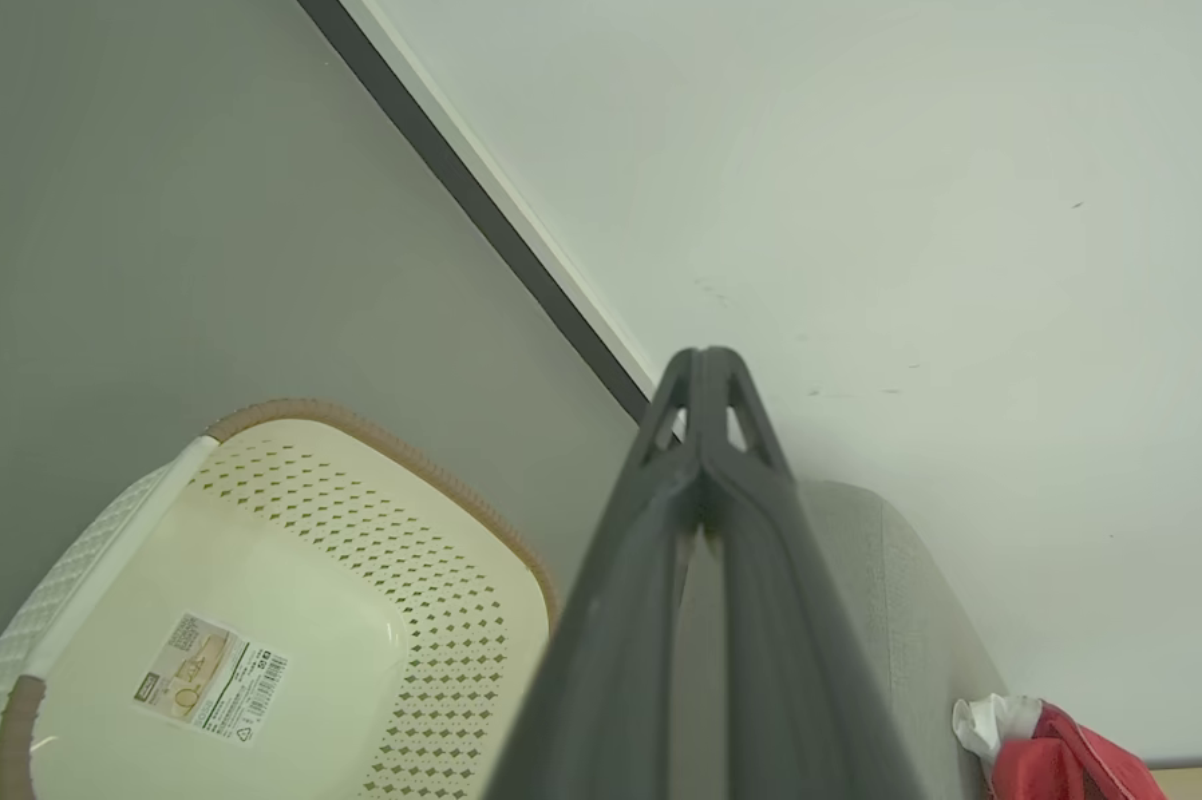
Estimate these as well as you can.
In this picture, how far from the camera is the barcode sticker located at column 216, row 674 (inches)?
From the lens, the barcode sticker located at column 216, row 674 is about 16.3 inches away.
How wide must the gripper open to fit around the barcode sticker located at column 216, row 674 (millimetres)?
The barcode sticker located at column 216, row 674 is roughly 81 millimetres across.
